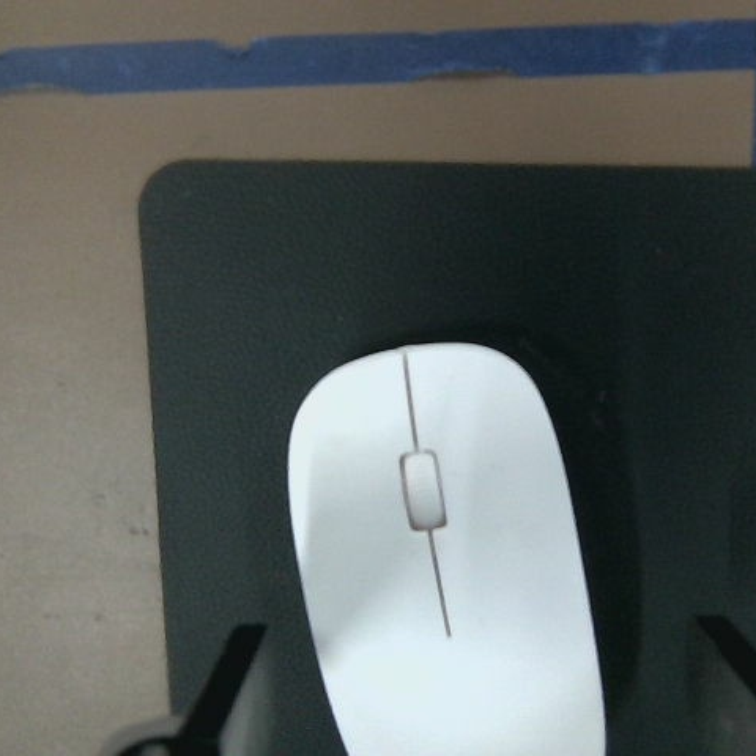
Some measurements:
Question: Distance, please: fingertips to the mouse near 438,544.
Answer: 2.9 cm

